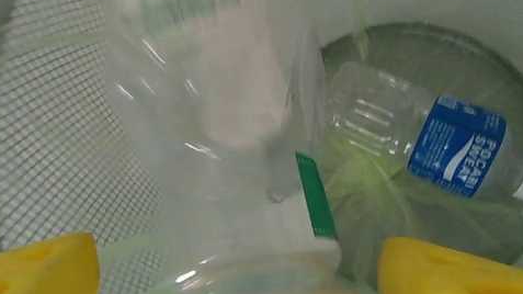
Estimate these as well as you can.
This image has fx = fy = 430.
Q1. How far does the camera sit from the blue-label bottle near [440, 143]?
A: 420 millimetres
B: 287 millimetres
A1. B

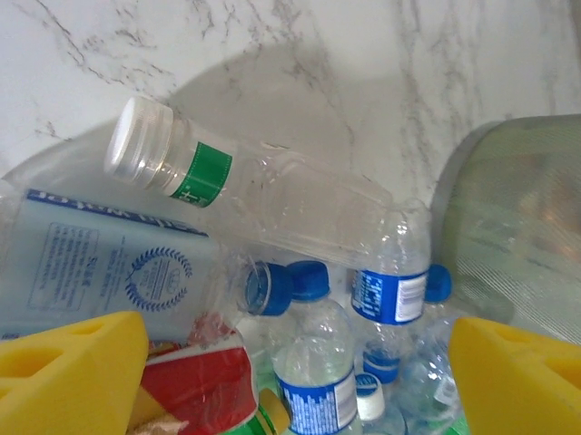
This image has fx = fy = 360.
Q2. How far does the camera sit from the red label?
A: 178 millimetres
B: 104 millimetres
C: 35 millimetres
D: 60 millimetres
A2. A

